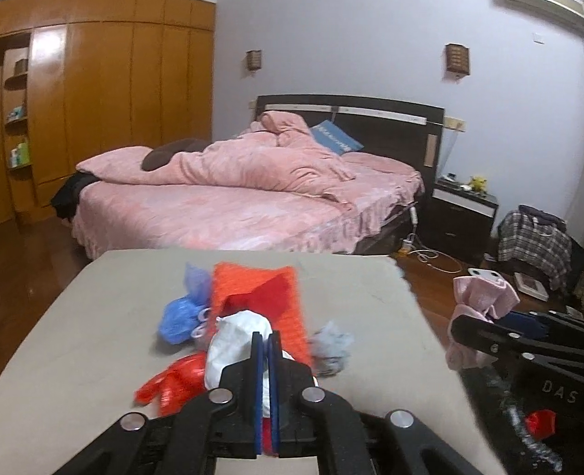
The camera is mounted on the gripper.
- Order the spot at (305, 99) and the spot at (457, 74) by distance to the camera: which is closest?
- the spot at (457, 74)
- Which lies at a shorter distance from the camera: the spot at (398, 198) or the spot at (170, 259)?
- the spot at (170, 259)
- Which is closer to where the photo was taken from, the spot at (473, 321) or the spot at (82, 217)?
- the spot at (473, 321)
- Find the depth of the spot at (201, 165).
- about 1.15 m
